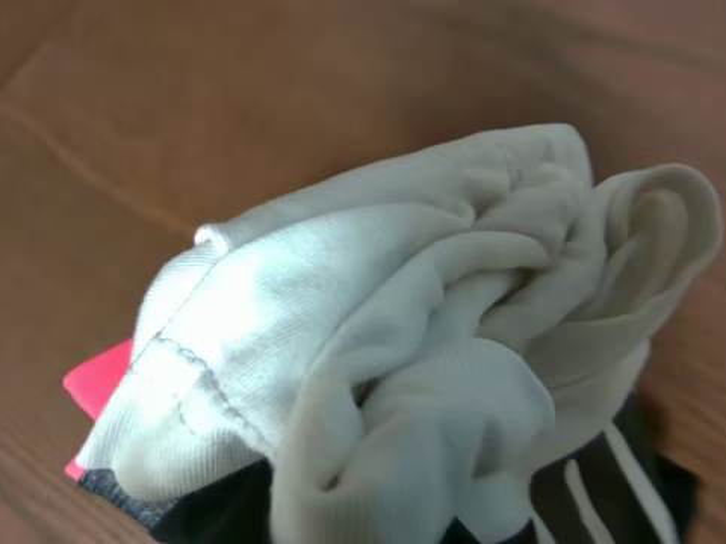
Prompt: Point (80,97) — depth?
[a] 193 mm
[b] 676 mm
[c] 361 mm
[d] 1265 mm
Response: [c] 361 mm

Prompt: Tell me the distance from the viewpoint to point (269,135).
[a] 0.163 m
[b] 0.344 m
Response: [b] 0.344 m

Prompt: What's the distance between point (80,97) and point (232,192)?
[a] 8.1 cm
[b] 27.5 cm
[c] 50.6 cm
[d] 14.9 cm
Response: [d] 14.9 cm

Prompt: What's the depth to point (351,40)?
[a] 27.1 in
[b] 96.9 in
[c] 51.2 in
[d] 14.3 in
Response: [d] 14.3 in

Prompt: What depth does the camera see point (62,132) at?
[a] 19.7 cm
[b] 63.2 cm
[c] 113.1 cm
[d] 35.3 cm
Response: [d] 35.3 cm

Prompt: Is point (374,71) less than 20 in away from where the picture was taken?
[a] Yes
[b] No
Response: [a] Yes

